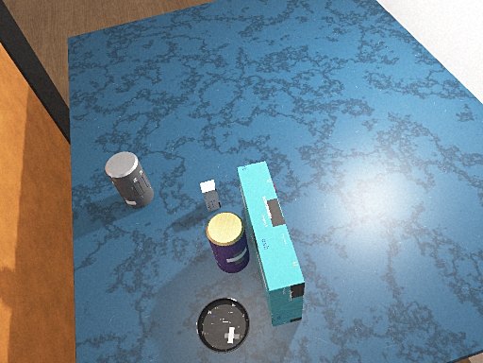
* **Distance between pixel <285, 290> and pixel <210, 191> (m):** 0.290 metres
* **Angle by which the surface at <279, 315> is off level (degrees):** 90 degrees
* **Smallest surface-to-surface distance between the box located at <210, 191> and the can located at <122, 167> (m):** 0.120 metres
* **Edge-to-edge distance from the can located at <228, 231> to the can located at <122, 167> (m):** 0.198 metres
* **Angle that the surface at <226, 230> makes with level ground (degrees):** 0 degrees
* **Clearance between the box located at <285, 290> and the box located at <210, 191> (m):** 0.059 metres
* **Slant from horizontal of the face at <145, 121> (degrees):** 0 degrees
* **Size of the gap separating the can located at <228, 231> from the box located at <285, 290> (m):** 0.010 metres
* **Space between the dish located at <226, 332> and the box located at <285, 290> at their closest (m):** 0.036 metres
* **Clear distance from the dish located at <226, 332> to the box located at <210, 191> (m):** 0.196 metres
